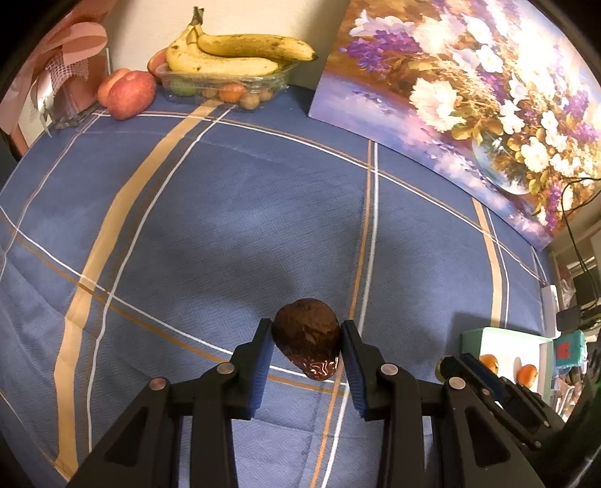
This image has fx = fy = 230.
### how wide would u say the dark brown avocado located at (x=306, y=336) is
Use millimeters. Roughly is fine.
41 mm.

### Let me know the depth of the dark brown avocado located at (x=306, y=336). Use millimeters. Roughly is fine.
107 mm.

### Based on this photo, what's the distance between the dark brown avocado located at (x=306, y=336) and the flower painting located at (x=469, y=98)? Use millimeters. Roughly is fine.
337 mm.

